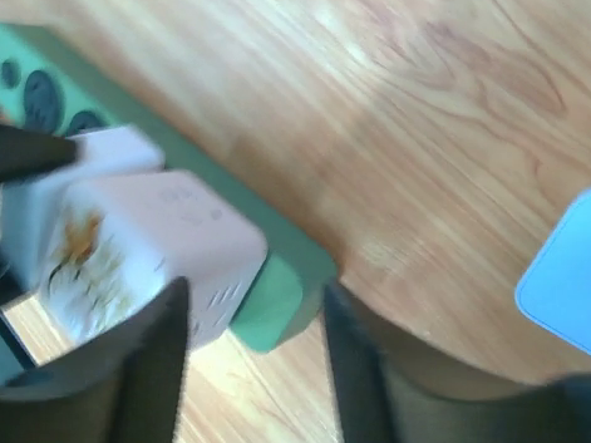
Query: Is the spot at pixel (473, 43) or the spot at pixel (11, 13) the nearer one? Use a full sentence.
Result: The spot at pixel (473, 43) and the spot at pixel (11, 13) differ in depth, and the closer of them is the spot at pixel (473, 43).
Query: Which sits closer to the camera, the spot at pixel (459, 65) or the spot at pixel (547, 254), in this frame? Use a full sentence.
Result: Looking at the spot at pixel (459, 65) and the spot at pixel (547, 254), what sits nearer the lens is the spot at pixel (547, 254).
Query: Along the viewing direction, how far away is the spot at pixel (171, 13)? Use a full sentence.
Result: The range from the camera to the spot at pixel (171, 13) is 23.4 centimetres.
Query: the spot at pixel (20, 14) or the spot at pixel (527, 185) nearer to camera
Use a full sentence.
Result: Depth-wise, of the spot at pixel (20, 14) and the spot at pixel (527, 185), the nearer is the spot at pixel (527, 185).
Query: Can you estimate how far the spot at pixel (20, 14) is from the spot at pixel (473, 43)? Use a full sentence.
Result: distance from the spot at pixel (473, 43) to the spot at pixel (20, 14) is roughly 27.7 centimetres
